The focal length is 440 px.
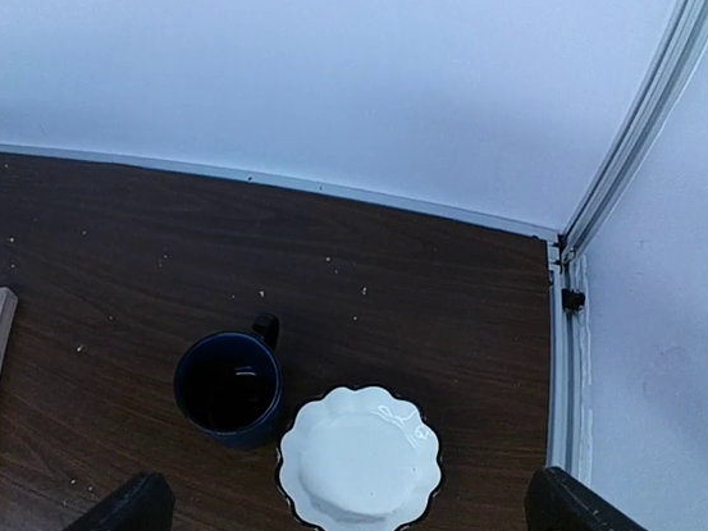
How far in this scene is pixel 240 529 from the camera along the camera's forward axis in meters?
0.330

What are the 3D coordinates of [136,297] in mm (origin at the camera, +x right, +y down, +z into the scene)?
(-253, 37, 462)

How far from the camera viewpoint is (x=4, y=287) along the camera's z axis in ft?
1.501

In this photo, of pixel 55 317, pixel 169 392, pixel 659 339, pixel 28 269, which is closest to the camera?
pixel 659 339

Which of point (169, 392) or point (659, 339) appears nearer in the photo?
point (659, 339)

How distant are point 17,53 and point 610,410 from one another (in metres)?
0.926

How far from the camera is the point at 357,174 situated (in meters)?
0.569

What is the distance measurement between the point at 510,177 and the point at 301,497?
1.409ft

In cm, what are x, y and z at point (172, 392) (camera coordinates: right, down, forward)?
(-18.3, 12.8, 40.0)

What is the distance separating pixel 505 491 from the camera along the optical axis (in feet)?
1.177

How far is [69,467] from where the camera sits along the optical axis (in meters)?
0.342

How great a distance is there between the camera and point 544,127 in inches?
17.58

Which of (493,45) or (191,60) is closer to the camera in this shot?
(493,45)

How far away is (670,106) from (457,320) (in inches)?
13.30

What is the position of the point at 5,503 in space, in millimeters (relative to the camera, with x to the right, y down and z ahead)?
(-366, 251, 305)

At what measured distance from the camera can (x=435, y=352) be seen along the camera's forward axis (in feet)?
1.453

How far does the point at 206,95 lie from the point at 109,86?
0.165 metres

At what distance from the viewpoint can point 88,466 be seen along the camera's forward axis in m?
0.345

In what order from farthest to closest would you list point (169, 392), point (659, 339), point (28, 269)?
point (28, 269) → point (169, 392) → point (659, 339)

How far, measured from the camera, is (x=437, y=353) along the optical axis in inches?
17.39

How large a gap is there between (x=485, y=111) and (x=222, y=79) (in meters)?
0.318

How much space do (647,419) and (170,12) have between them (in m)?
0.650

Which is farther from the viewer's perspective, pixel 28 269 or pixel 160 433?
pixel 28 269
